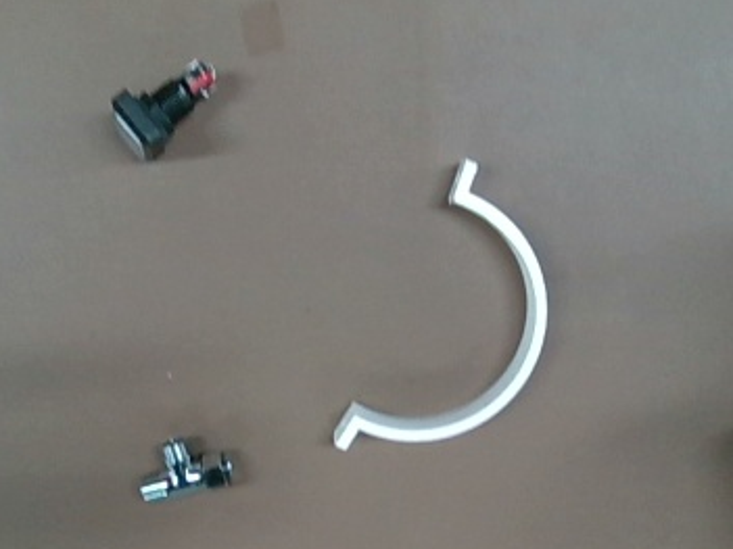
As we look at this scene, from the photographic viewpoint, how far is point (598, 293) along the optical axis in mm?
529

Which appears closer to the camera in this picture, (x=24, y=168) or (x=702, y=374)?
(x=24, y=168)

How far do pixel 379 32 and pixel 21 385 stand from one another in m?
0.319

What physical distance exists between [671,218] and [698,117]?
0.062 meters

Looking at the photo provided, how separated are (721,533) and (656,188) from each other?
9.29 inches

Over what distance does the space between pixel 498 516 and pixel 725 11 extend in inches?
13.50

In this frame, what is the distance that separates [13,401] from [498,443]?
0.322 m

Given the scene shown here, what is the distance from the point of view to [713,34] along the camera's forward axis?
520 mm

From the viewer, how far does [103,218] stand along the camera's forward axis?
507 mm

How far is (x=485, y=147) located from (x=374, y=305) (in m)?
0.119

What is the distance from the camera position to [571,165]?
521 mm

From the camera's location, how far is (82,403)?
1.693ft

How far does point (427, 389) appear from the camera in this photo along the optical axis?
52.8 cm

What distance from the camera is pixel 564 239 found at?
52.5 centimetres

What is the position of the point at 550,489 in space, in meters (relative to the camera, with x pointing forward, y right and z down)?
(0.538, 0.122, 0.144)

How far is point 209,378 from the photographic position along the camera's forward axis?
519mm

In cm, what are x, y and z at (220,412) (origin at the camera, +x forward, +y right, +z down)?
(52.1, -9.6, 9.1)

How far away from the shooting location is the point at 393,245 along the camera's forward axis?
519 mm

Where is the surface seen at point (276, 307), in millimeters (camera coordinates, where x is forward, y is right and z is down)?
(518, -58, 22)
